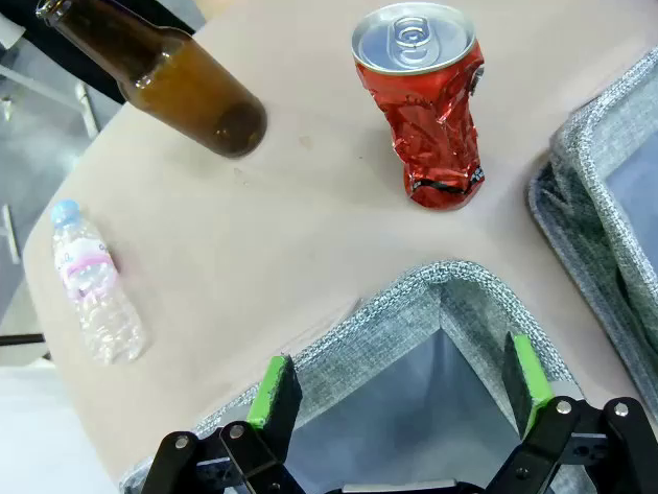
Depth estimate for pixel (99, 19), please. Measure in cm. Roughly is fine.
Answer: 14 centimetres
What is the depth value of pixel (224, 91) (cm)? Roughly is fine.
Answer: 23 centimetres
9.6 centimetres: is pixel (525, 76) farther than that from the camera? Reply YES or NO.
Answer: YES
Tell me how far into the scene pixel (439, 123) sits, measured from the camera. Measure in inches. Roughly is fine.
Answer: 6 inches
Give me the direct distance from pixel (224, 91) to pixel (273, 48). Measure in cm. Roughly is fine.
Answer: 10 centimetres
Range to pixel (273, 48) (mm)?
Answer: 297 millimetres
